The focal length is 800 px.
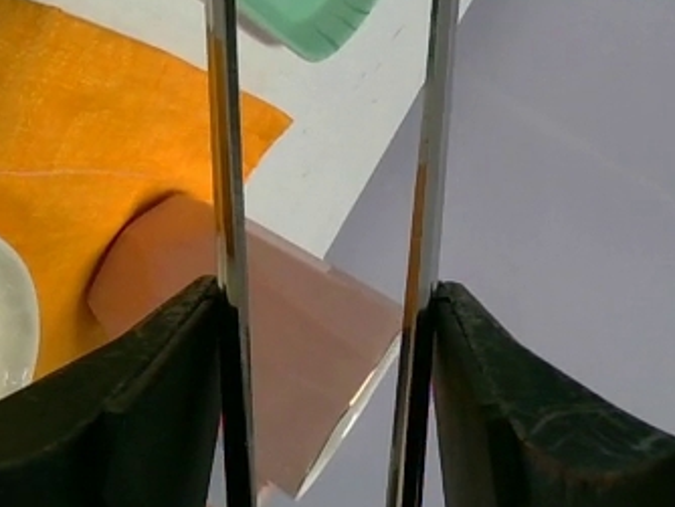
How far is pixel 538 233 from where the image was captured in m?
0.71

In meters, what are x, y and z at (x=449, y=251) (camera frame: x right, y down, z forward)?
(0.104, -0.002, 0.732)

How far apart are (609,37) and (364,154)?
26.3 cm

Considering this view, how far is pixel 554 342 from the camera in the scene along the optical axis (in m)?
0.72

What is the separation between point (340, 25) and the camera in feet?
1.18

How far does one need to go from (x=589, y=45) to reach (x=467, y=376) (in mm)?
661

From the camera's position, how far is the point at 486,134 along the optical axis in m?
0.72

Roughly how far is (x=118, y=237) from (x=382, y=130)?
1.181ft

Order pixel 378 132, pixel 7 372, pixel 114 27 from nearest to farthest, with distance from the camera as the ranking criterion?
pixel 114 27 < pixel 7 372 < pixel 378 132

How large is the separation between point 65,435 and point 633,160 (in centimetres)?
68.8

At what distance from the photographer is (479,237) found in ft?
2.38

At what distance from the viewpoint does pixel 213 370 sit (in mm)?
142

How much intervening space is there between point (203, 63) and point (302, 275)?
8.6 cm

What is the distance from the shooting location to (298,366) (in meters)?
0.28

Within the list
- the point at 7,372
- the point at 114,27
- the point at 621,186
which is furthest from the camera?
the point at 621,186

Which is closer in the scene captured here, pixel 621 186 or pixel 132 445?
pixel 132 445

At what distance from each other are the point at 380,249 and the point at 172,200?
442 mm

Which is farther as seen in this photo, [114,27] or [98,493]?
[114,27]

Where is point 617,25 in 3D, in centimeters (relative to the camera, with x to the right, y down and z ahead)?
(25.1, -20.4, 69.1)

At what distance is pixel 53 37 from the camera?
0.19 m

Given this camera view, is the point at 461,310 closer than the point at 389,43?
Yes

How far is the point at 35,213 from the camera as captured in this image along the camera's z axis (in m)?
0.24

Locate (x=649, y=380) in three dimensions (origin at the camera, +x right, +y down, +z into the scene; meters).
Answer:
(0.277, 0.112, 0.701)
